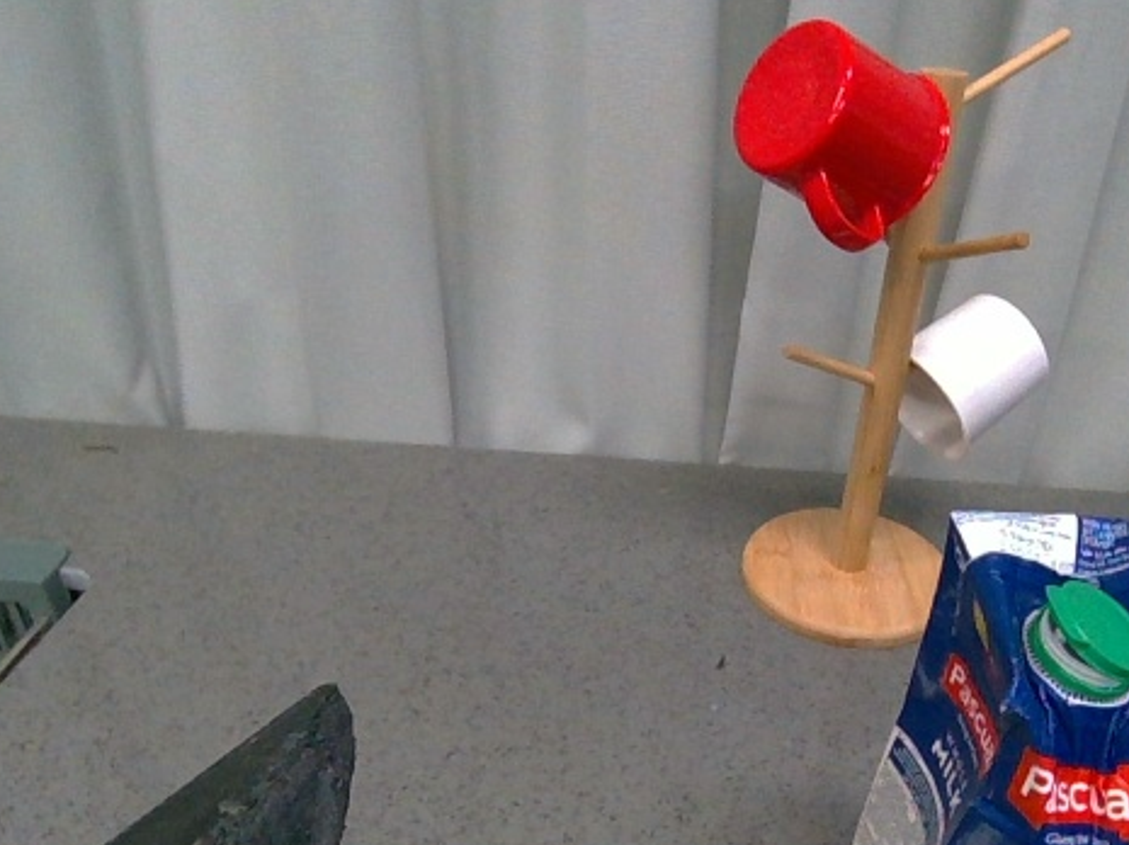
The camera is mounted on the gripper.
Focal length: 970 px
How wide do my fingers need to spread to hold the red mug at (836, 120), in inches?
3.7 inches
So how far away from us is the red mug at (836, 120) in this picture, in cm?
39.1 centimeters
